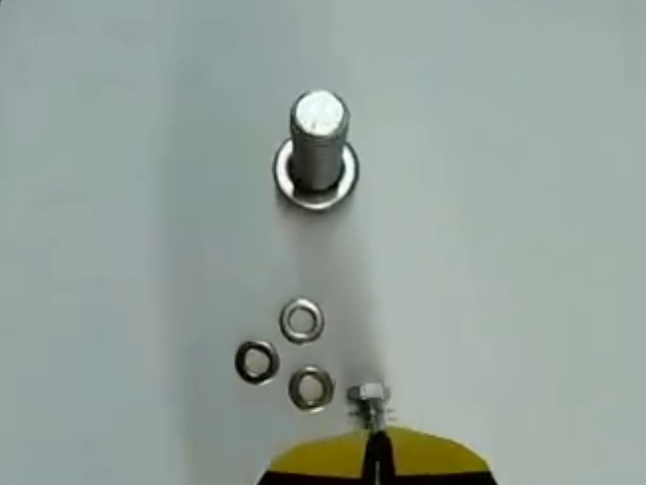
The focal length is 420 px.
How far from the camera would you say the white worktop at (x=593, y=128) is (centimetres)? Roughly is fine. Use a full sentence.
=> In this image, the depth of the white worktop at (x=593, y=128) is roughly 20 cm.
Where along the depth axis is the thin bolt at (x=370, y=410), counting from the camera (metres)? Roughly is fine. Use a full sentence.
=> The distance from the camera to the thin bolt at (x=370, y=410) is 0.17 m.
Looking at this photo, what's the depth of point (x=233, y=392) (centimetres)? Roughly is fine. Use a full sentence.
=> The range from the camera to point (x=233, y=392) is 17 cm.
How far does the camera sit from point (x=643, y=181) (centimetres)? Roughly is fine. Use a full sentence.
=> Point (x=643, y=181) appears at a camera distance of 20 cm.
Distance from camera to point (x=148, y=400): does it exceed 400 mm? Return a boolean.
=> false
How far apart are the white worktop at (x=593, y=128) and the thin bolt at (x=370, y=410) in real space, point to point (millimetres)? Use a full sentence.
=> Taking depth into account, the white worktop at (x=593, y=128) and the thin bolt at (x=370, y=410) are 201 mm apart.
